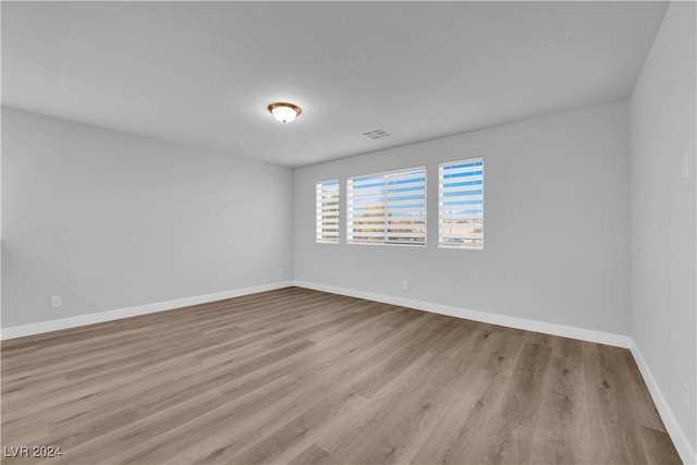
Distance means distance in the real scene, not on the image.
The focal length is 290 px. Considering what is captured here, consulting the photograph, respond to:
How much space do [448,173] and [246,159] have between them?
3638 mm

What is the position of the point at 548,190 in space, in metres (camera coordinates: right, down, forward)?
(2.34, -0.50, 3.34)

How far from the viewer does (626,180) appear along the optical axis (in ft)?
9.55

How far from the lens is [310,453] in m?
1.50

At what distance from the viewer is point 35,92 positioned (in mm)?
2803

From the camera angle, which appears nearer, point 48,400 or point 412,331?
point 48,400

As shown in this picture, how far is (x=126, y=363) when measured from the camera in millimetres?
2568

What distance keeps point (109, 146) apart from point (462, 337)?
5.10 metres

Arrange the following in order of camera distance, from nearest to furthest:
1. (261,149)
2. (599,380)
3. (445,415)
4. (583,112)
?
(445,415) < (599,380) < (583,112) < (261,149)

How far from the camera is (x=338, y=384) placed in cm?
219

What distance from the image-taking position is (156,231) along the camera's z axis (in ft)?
14.1

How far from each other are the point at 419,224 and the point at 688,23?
10.5 feet

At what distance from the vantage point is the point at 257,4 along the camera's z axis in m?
1.74

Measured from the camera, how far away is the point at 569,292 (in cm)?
320

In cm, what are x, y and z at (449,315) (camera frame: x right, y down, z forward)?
(143, 117, 405)

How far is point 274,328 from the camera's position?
3496 mm

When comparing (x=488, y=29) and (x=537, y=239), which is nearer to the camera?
(x=488, y=29)

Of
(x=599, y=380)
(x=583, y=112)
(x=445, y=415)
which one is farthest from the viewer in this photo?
(x=583, y=112)

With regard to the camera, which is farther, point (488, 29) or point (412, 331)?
point (412, 331)

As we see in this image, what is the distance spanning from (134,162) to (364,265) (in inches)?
151

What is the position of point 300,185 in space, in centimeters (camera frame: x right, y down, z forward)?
(-104, -101, 614)

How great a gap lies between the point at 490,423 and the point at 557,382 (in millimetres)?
885

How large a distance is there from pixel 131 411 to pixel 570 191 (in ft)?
14.6
